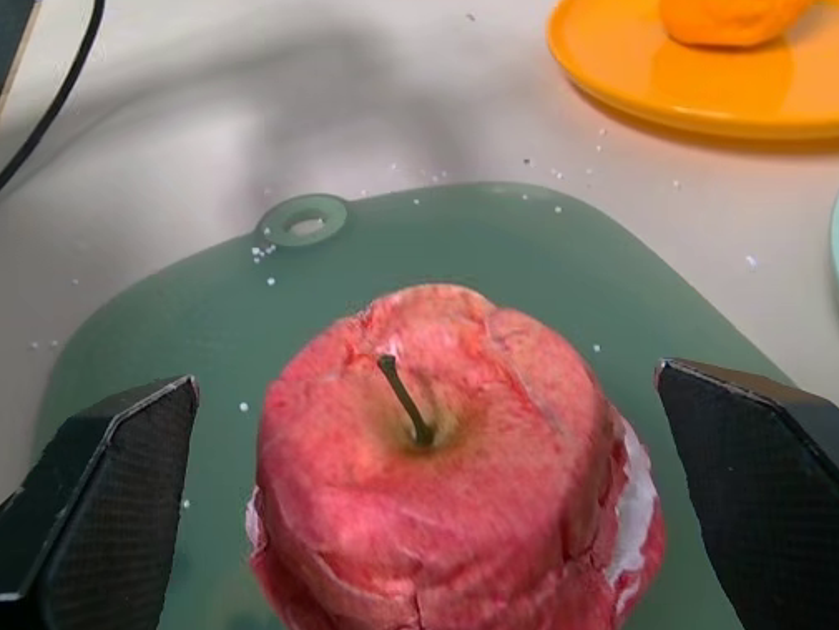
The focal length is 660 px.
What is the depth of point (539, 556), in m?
0.090
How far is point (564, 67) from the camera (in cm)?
31.0
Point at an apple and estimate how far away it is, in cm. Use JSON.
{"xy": [447, 487], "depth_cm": 9.3}
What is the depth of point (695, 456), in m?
0.091
